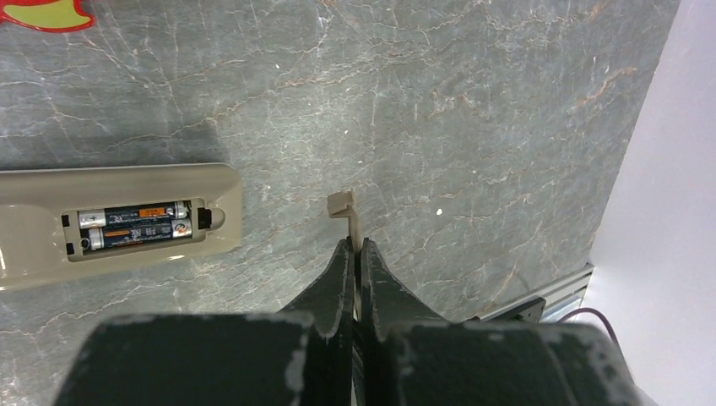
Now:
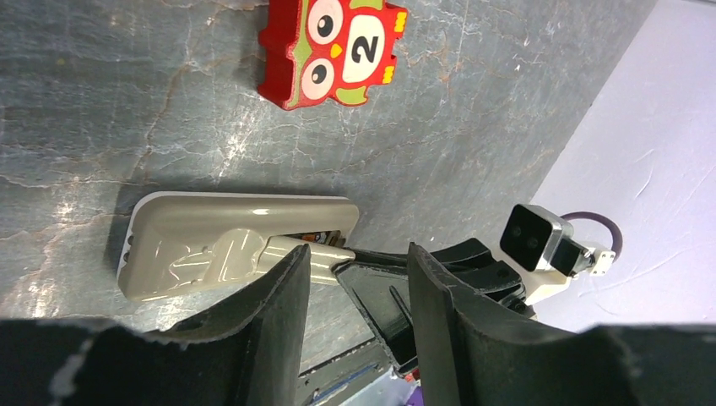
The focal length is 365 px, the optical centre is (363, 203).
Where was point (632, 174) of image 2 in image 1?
out of view
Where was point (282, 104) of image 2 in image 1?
out of view
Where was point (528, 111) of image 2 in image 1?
[533, 16]
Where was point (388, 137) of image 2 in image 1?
[240, 81]
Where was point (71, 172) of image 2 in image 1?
out of view
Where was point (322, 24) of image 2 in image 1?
out of view
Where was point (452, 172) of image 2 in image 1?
[420, 117]
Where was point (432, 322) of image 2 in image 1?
on the gripper
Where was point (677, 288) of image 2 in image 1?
out of view
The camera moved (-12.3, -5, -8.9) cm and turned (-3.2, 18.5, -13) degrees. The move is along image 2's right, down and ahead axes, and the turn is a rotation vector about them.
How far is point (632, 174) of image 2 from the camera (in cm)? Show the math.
In image 1: out of view, so can't triangulate
Depth ~ 73.6 cm
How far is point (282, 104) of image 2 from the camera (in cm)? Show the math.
In image 1: out of view, so can't triangulate
Depth ~ 14.8 cm
